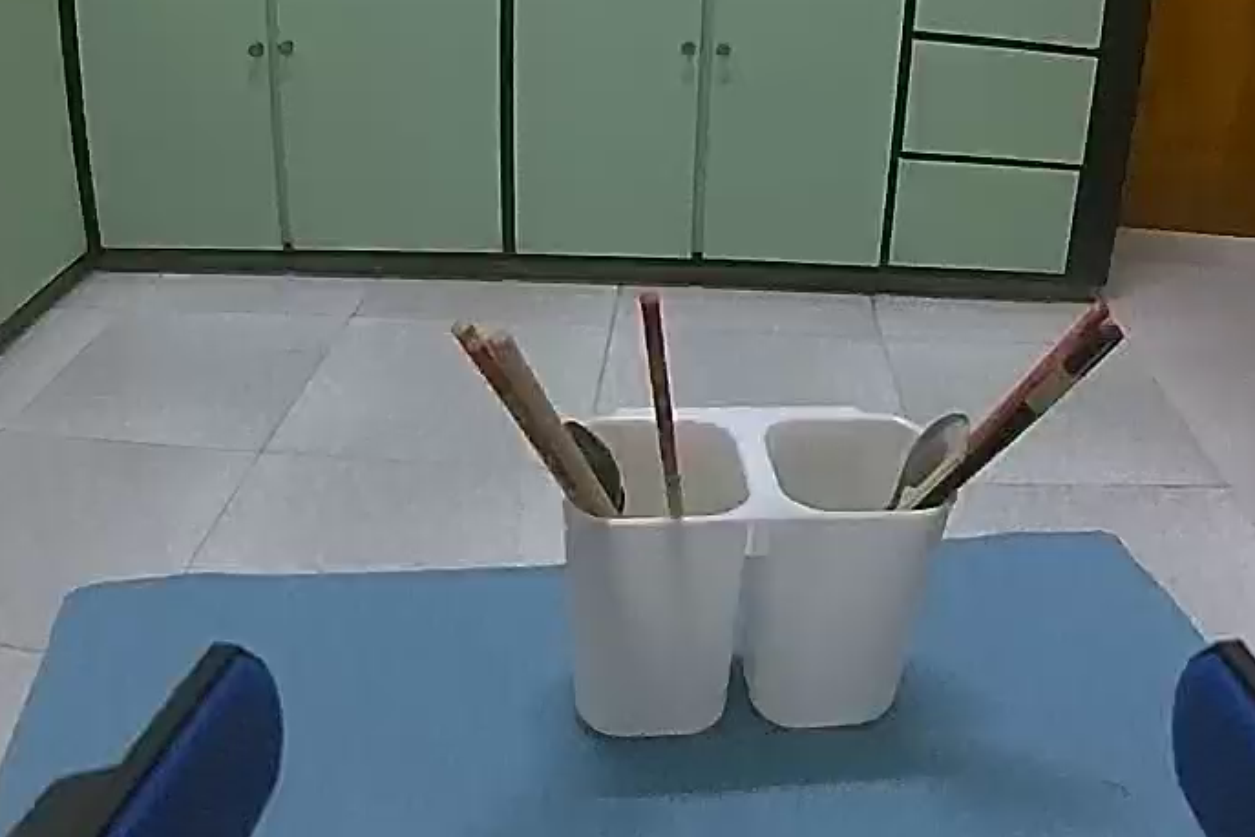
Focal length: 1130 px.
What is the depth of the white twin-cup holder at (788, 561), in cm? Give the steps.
Real span ≈ 14.0 cm
Opposite edges: (566, 576), (926, 564)
Apparent span = √((926 - 566)² + (576 - 564)²) = 360 px
Depth = focal length × real span / apparent span = 1130 × 14.0 / 360 = 43.9 cm
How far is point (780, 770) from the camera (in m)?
0.449
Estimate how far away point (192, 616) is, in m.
0.503
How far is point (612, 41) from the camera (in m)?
2.002
